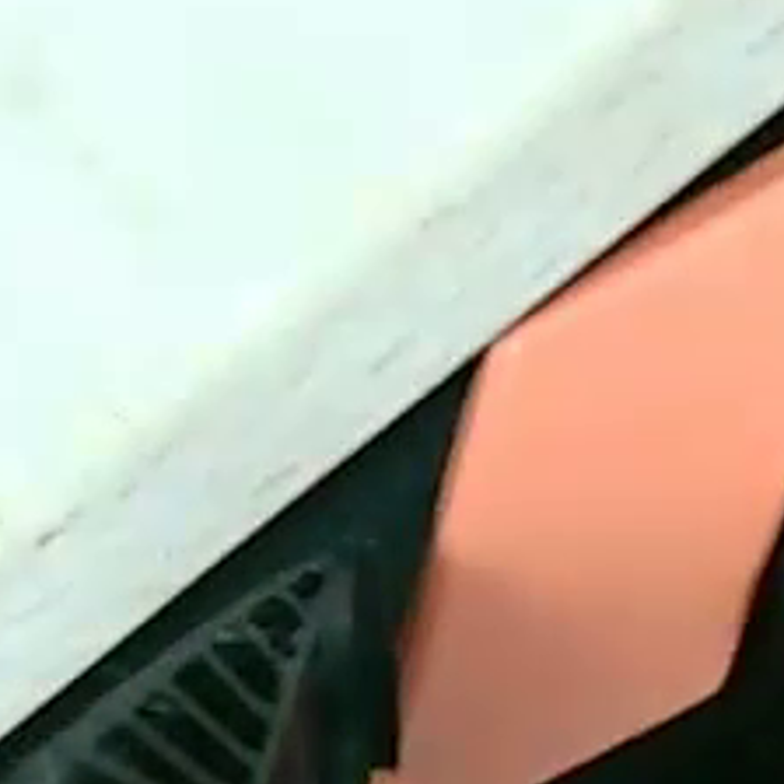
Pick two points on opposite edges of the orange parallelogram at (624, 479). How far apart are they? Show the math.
Actual size ~ 2.8 cm
Edge pixels: (462, 419), (777, 537)
Apparent size = sqrt((777 - 462)**2 + (537 - 419)**2) = 336 px
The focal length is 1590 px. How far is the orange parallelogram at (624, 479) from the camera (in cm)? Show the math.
Distance = focal length * actual size / apparent size = 1590 * 2.8 / 336 = 13.2 cm
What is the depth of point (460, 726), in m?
0.136
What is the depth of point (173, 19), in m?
0.113
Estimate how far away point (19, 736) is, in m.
0.137
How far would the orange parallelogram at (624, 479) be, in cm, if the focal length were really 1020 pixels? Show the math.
Distance = focal length * actual size / apparent size = 1020 * 2.8 / 336 = 8.5 cm
